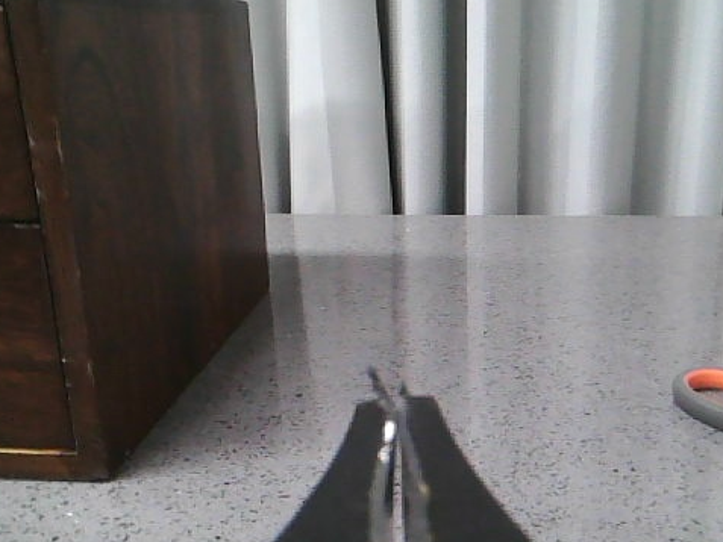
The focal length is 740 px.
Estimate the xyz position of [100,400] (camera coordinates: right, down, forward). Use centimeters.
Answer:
(-10.8, 5.4, 31.8)

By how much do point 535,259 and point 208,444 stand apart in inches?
13.60

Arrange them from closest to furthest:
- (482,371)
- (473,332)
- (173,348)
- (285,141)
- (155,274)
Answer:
(155,274) < (173,348) < (482,371) < (473,332) < (285,141)

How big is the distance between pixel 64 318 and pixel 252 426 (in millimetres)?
107

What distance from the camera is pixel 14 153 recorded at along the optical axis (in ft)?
0.924

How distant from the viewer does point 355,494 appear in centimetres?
8.6

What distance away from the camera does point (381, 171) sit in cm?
77.1

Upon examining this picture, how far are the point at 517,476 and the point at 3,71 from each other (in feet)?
0.836

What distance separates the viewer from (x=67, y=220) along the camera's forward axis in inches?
11.43

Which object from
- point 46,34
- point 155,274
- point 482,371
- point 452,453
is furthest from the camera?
point 482,371

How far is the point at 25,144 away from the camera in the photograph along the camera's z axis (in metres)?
0.280

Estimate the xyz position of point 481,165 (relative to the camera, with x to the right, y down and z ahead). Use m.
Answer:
(0.120, -0.106, 0.738)

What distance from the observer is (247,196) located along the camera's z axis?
0.504m

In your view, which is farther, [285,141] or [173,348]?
[285,141]

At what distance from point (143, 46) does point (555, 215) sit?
498mm

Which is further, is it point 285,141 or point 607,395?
point 285,141

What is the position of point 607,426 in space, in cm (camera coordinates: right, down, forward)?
(11.7, 7.4, 35.1)

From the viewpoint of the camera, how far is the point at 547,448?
0.335 metres

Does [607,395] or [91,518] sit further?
[607,395]

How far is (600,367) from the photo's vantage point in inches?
16.19

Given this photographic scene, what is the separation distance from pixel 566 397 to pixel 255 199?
0.255m

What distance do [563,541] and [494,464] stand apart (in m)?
0.055

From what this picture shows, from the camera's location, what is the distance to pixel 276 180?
801mm
